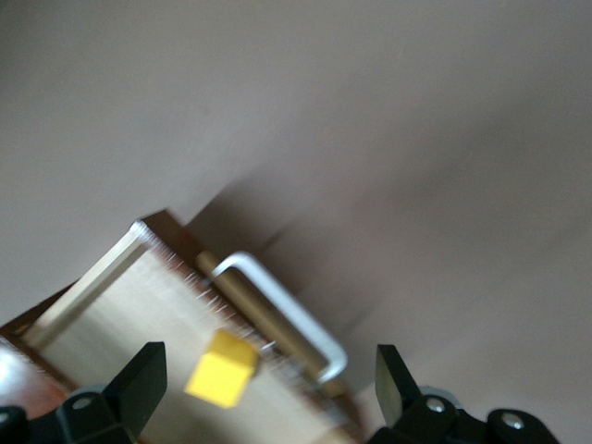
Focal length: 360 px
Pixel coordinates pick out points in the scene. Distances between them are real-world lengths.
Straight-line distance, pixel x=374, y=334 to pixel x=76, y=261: 0.440 m.
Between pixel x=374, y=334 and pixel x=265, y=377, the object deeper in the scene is pixel x=374, y=334.
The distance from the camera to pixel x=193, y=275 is 0.312 m.
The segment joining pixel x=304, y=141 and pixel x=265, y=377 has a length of 0.291 m.
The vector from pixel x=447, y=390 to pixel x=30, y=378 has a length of 0.525 m.
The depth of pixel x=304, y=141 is 0.460 m.
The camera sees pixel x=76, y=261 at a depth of 0.507 m.
